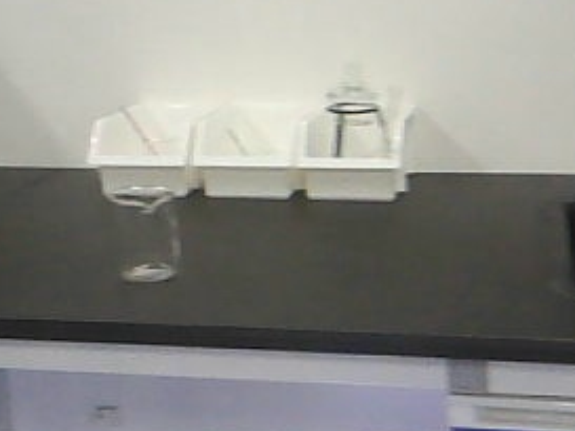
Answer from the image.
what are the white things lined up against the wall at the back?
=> open plastic storage bins
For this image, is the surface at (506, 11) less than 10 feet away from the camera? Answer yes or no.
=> Yes
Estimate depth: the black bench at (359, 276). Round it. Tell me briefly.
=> 4 feet or so.
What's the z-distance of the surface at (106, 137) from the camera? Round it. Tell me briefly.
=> About 5 feet.
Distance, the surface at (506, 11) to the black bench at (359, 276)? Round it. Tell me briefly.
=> They're about 2 feet apart.
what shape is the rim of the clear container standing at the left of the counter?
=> round
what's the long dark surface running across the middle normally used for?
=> it's a countertop, used for working on and setting things down.
